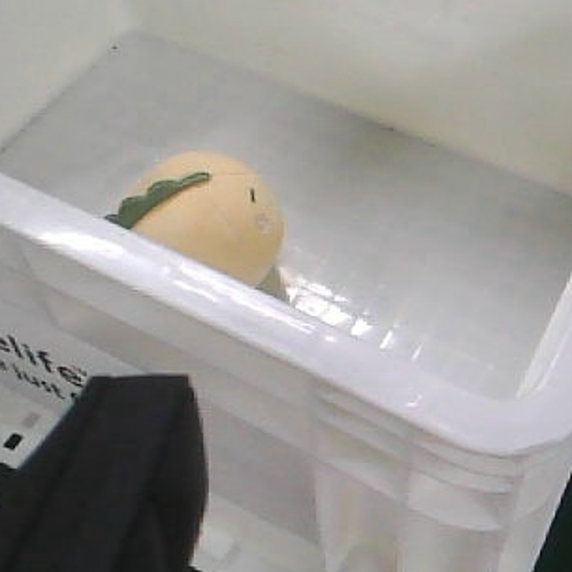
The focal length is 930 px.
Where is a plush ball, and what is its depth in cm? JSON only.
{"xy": [202, 204], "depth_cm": 38.8}
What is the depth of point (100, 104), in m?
0.553
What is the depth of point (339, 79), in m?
0.545
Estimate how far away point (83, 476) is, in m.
0.093
